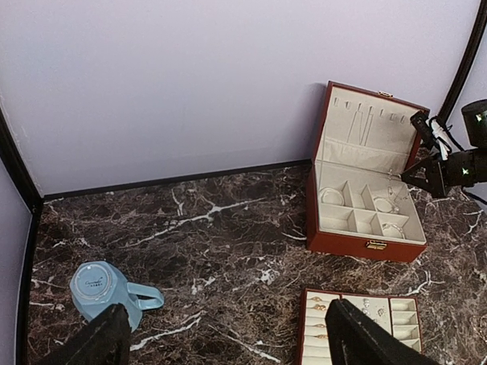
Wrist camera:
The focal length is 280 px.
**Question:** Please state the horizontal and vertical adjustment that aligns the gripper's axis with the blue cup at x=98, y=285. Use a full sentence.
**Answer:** In the end effector's frame, pointing the fingers straight at the blue cup at x=98, y=285 calls for a shift of 5.8 in to the left and 5.7 in down.

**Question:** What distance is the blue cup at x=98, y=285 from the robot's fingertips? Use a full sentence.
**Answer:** Measured from the fingertips, the blue cup at x=98, y=285 is 9.8 in away.

